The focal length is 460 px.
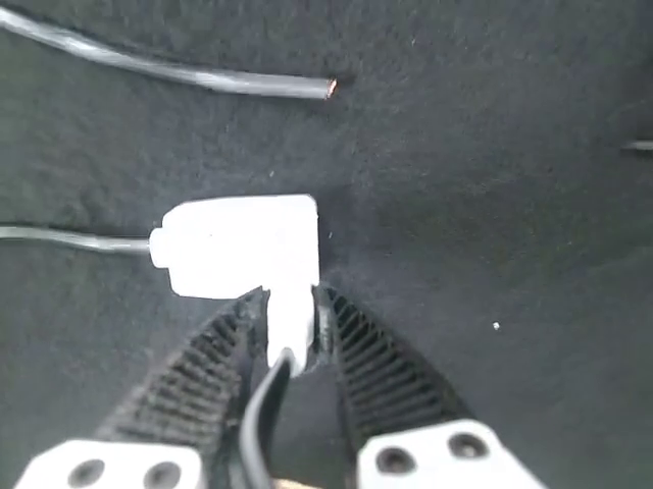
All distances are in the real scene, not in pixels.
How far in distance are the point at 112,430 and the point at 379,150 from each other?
0.379ft

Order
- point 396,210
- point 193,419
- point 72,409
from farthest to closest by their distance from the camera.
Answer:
point 72,409 > point 396,210 > point 193,419

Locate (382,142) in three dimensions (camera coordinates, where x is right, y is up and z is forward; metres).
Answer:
(0.021, 0.033, 0.159)

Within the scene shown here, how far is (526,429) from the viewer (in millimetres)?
197

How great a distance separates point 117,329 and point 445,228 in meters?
0.130

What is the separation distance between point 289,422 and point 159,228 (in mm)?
98

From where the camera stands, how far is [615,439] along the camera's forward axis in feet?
0.654

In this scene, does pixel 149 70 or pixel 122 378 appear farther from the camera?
pixel 122 378

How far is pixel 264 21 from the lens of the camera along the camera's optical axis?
5.76 inches

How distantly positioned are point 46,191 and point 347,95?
0.110 metres

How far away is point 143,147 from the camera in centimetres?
15.9

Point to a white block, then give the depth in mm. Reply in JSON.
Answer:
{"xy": [240, 246], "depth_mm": 145}

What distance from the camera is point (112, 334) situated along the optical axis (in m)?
0.181

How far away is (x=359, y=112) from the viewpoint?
6.12 inches

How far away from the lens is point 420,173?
162 mm

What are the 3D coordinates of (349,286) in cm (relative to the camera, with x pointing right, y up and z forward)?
(1.1, -1.9, 17.6)

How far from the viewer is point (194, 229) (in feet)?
0.491

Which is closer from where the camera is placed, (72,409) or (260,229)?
(260,229)
